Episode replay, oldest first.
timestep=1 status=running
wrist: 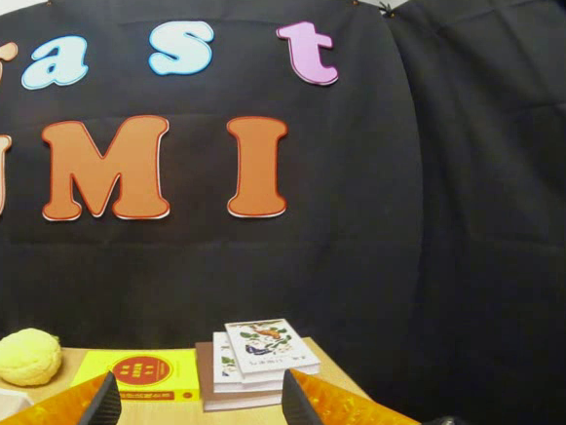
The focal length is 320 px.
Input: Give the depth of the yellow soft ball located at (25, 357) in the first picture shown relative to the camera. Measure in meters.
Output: 0.41 m
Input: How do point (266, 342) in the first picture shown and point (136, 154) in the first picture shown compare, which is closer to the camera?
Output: Point (266, 342) in the first picture shown
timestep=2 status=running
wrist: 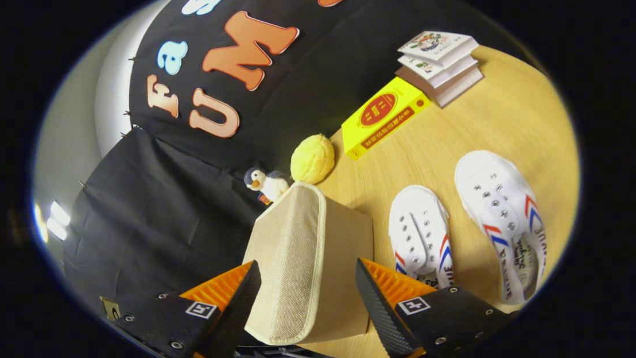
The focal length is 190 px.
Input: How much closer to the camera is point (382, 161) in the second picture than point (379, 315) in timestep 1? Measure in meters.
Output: 0.58 m
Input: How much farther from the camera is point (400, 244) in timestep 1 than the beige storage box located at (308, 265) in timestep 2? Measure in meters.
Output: 0.81 m
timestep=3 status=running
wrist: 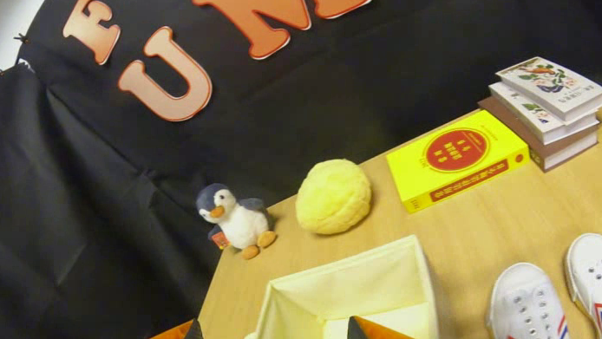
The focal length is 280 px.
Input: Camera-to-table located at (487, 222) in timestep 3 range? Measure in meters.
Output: 0.38 m
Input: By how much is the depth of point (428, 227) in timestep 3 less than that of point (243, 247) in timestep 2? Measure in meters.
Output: 0.61 m
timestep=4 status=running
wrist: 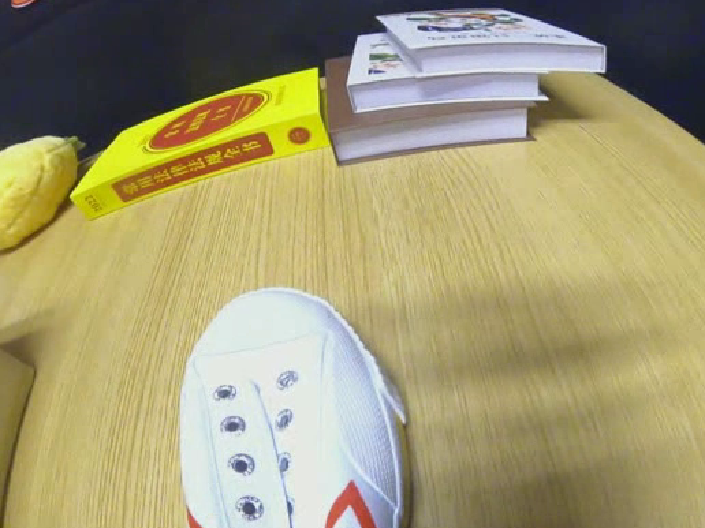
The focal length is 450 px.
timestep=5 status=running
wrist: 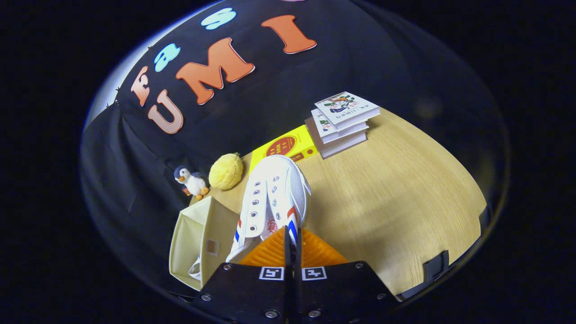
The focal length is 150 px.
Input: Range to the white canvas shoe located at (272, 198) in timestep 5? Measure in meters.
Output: 0.16 m
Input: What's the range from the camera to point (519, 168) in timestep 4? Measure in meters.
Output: 0.31 m
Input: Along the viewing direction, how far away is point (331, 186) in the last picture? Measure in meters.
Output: 0.36 m
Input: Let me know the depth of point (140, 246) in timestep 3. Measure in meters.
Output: 0.95 m
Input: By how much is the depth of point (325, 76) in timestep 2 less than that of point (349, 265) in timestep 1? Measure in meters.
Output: 0.33 m
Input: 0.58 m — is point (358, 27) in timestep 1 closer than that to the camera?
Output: No
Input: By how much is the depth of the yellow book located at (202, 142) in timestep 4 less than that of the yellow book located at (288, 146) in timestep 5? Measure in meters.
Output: 0.14 m
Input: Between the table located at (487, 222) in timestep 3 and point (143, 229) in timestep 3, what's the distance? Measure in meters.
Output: 1.10 m
